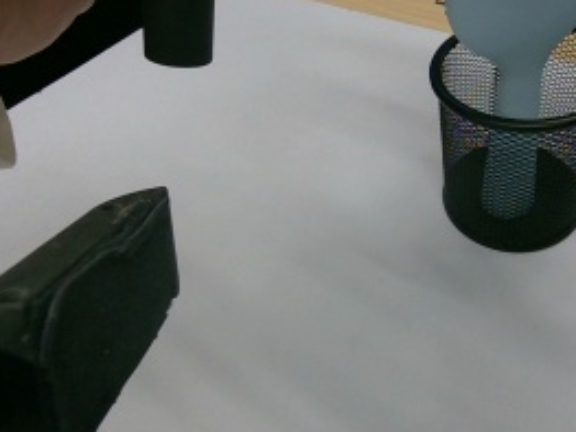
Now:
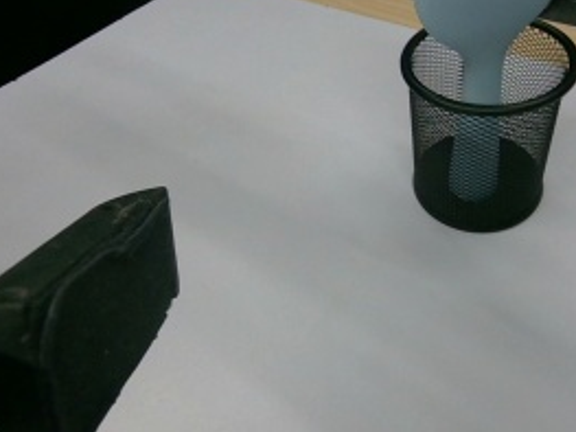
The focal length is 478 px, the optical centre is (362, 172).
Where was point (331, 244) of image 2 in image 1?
[357, 263]
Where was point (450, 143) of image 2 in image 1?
[483, 158]
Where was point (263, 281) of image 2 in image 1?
[287, 303]
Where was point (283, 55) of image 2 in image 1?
[306, 62]
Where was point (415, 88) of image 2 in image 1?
[446, 102]
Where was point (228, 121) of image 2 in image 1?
[251, 132]
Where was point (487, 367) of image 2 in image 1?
[526, 402]
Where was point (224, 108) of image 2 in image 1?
[246, 118]
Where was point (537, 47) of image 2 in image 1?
out of view
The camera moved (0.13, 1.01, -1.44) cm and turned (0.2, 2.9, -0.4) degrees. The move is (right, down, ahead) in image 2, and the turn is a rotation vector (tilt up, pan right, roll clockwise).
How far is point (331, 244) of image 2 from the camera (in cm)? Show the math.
In image 1: (357, 263)
Lens distortion: small
With the camera's turn undone = (357, 263) rotated by (-0.2, -2.9, 0.4) degrees = (332, 265)
Disparity in y = 265 - 244 = 21 px
Pixels from centre = 265 - 172 = 93 px
Depth = (focal length * move down - pixels from centre * move ahead) / disparity = (478 * 1.01 - 93 * (-1.44)) / 21 = (482.78 - (-133.92)) / 21 = 616.7 / 21 = 29.4 cm
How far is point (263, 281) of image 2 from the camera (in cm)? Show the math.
In image 1: (287, 303)
Lens distortion: small
With the camera's turn undone = (287, 303) rotated by (-0.2, -2.9, 0.4) degrees = (261, 305)
Disparity in y = 305 - 281 = 24 px
Pixels from centre = 305 - 172 = 133 px
Depth = (focal length * move down - pixels from centre * move ahead) / disparity = (478 * 1.01 - 133 * (-1.44)) / 24 = (482.78 - (-191.52)) / 24 = 674.3 / 24 = 28.1 cm
